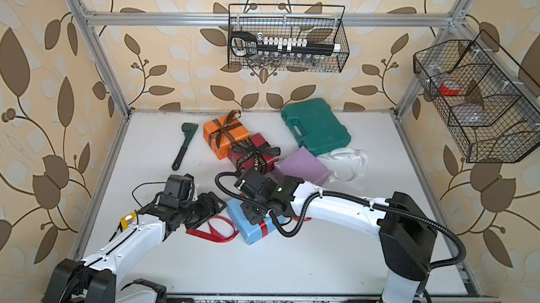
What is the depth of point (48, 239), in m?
0.802
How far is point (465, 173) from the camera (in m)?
0.901
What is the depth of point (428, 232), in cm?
49.3
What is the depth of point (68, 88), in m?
0.895
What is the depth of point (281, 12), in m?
0.923
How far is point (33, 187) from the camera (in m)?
0.745
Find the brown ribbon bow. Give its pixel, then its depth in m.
(230, 123), 1.085 m
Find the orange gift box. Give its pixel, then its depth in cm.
(220, 132), 103.4 cm
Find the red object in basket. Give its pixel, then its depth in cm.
(448, 88), 81.8 cm
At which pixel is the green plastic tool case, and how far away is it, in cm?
(313, 123), 112.8 cm
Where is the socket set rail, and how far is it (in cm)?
(242, 43), 85.9 cm
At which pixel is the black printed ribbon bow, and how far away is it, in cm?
(240, 147), 99.9 cm
